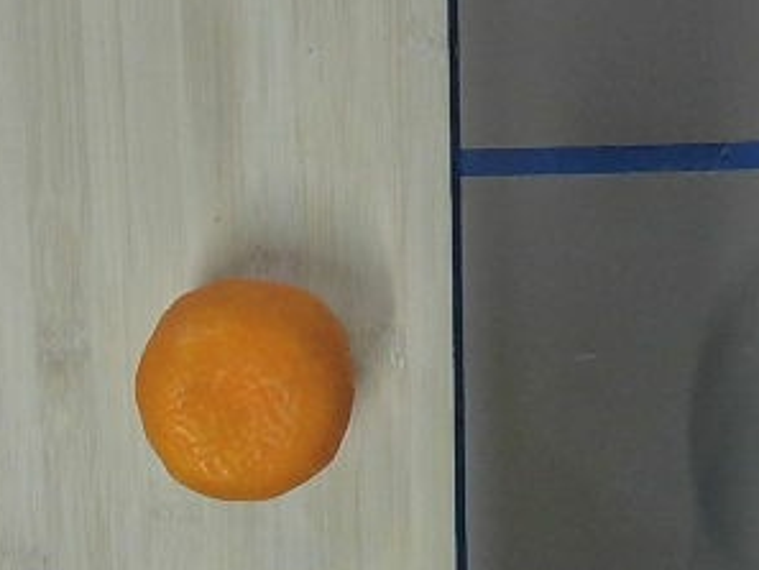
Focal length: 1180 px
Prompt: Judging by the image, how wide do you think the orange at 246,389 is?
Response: 6.0 cm

